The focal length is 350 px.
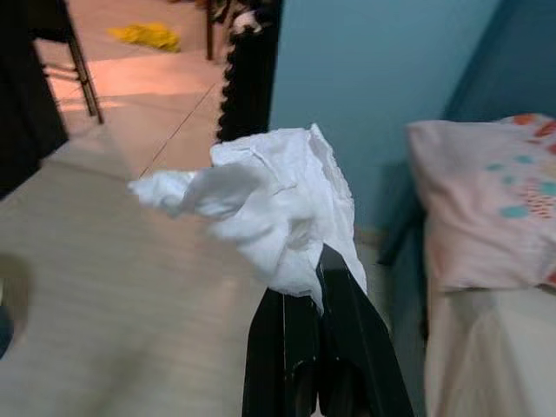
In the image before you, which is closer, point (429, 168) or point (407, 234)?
point (429, 168)

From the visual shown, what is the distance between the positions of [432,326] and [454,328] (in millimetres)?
64

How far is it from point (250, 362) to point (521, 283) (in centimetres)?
58.4

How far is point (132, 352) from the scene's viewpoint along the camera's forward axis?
85.1 cm

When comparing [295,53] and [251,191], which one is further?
[295,53]

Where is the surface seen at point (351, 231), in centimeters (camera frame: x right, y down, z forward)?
(2.3, 0.9, 11.5)

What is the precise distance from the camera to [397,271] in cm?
99.0

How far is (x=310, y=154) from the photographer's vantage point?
0.116 meters

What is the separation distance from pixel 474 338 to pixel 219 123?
2.957ft

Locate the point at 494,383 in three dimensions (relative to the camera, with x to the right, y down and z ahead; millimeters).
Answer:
(301, 250, 493)

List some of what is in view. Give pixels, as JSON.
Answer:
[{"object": "crumpled white tissue", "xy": [261, 204]}]

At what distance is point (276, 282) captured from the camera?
0.253 feet

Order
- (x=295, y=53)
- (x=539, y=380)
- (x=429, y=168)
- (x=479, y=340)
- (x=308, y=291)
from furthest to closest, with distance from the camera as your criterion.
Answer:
(x=295, y=53), (x=429, y=168), (x=479, y=340), (x=539, y=380), (x=308, y=291)

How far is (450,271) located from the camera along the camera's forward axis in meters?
0.553

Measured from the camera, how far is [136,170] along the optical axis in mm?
1325

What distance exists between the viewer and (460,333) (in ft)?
1.917

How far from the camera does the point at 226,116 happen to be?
3.670 ft
